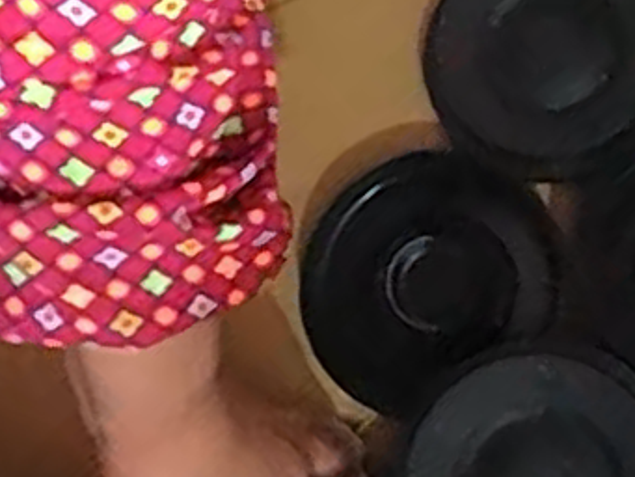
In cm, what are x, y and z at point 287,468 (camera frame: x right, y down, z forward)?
(-1.0, 9.0, 44.7)

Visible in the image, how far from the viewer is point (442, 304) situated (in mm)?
511

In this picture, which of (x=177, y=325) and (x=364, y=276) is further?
(x=364, y=276)

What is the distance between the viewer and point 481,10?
1.736 ft

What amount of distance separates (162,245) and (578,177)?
0.768 ft

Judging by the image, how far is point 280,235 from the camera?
1.183 feet

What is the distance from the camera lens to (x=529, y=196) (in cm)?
51.0

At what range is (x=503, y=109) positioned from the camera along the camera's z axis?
0.52m

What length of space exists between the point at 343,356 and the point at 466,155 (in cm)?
11.1

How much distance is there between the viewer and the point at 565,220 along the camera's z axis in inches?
19.79

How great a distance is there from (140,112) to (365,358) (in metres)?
0.22

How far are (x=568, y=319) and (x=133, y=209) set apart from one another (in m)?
0.24

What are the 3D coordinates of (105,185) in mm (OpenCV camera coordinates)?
(-59, -16, 328)

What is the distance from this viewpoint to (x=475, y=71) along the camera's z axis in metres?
0.53

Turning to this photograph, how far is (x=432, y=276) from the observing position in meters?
0.51

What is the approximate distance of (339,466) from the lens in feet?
1.62

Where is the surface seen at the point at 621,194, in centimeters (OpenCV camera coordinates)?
(14.2, -2.0, 49.5)

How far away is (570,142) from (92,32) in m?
0.28

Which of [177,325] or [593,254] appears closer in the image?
[177,325]
